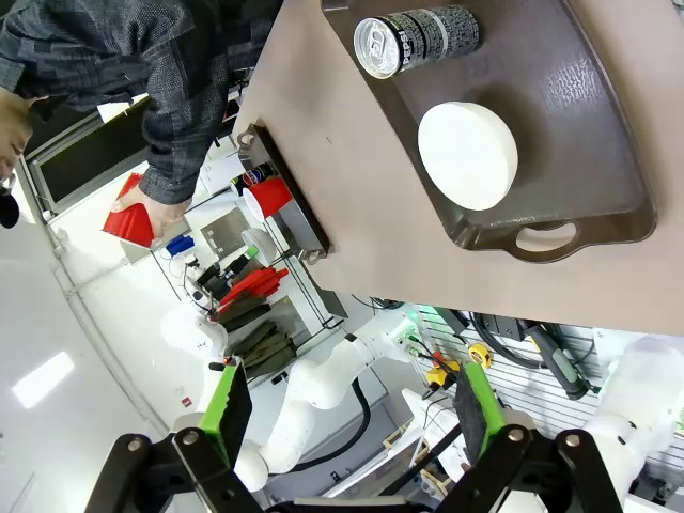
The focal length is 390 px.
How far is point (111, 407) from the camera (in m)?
3.199
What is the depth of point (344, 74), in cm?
52.8
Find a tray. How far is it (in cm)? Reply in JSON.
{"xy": [535, 70], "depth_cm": 28.3}
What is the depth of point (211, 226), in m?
3.670
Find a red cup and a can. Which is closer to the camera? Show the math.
Red cup: pixel (267, 197), depth ~ 95.2 cm
Can: pixel (395, 43), depth ~ 25.7 cm
Depths: 25.7 < 95.2
Answer: can
